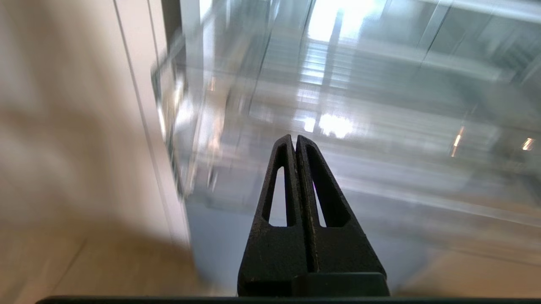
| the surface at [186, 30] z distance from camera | 39.5 centimeters |
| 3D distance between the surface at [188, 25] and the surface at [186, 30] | 0.9 centimeters |
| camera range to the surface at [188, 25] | 39.0 centimeters |
